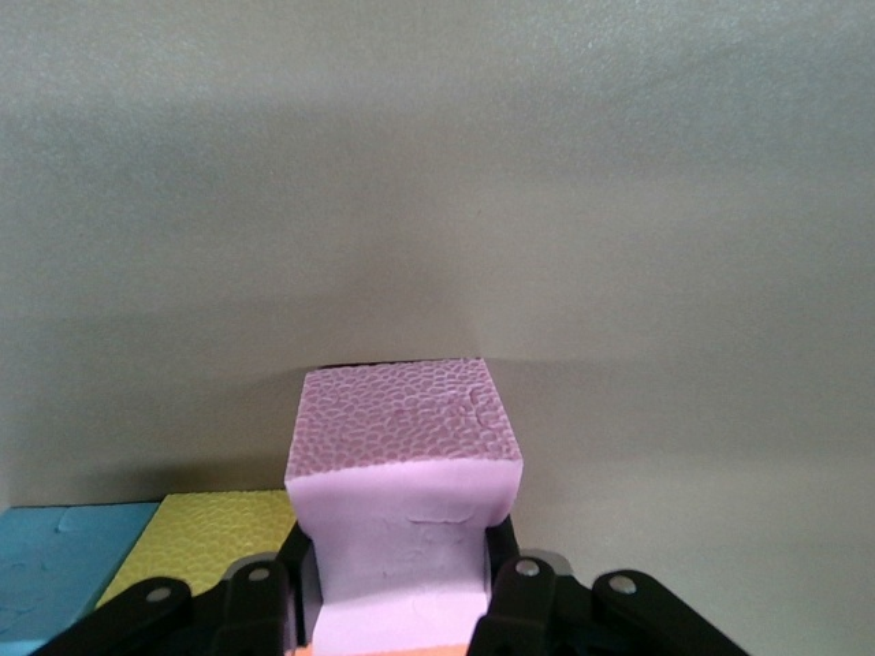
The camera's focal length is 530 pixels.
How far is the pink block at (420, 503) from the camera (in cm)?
12.8
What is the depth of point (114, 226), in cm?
16.1
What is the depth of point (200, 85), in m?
0.146
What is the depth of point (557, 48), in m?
0.144
